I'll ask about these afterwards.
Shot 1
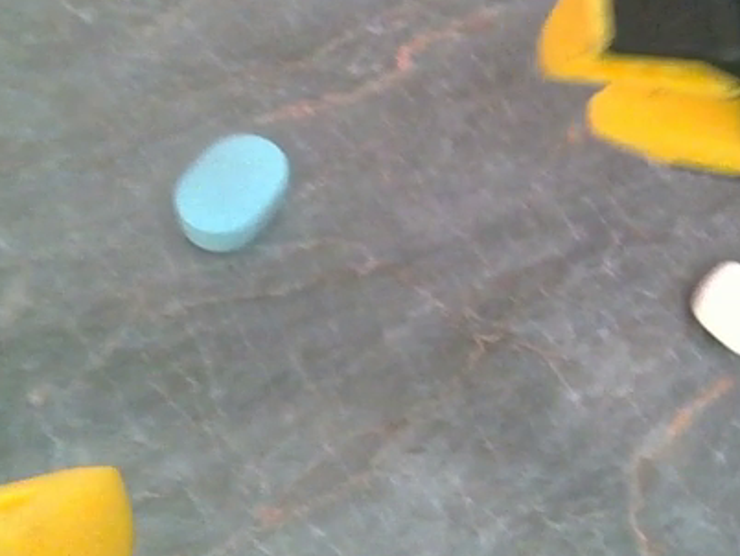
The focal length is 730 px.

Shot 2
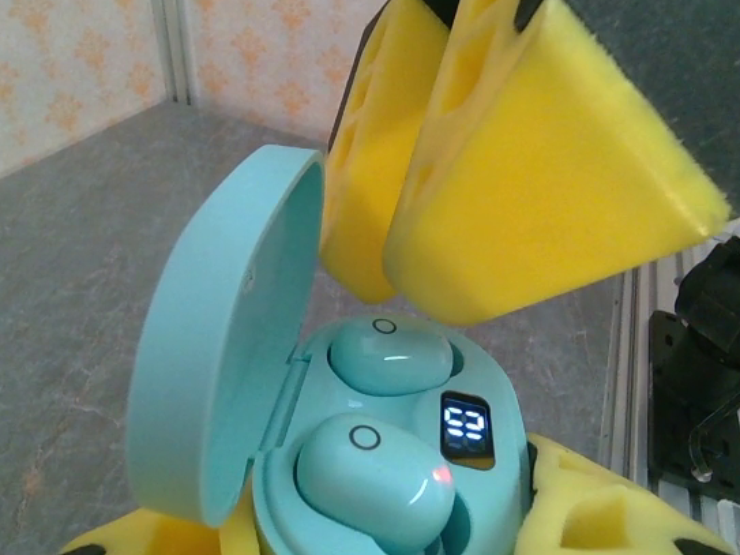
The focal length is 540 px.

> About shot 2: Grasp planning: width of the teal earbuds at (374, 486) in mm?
13 mm.
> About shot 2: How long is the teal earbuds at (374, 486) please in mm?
21 mm.
